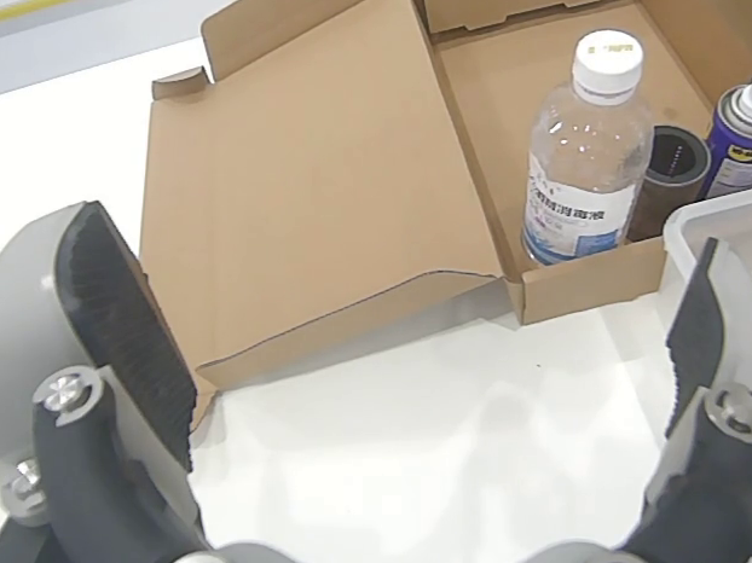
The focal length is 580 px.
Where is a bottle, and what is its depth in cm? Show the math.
Pixel: (590, 147)
Endpoints: (531, 142), (649, 153)
Size in the image = sqrt((649 - 531)^2 + (153 - 142)^2) = 119 px
Real size: about 5.9 cm
Depth = focal length * real size / size in the image = 580 * 5.9 / 119 = 28.8 cm
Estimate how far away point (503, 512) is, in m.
0.328
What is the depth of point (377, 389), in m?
0.378
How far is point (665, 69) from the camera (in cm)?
49.0
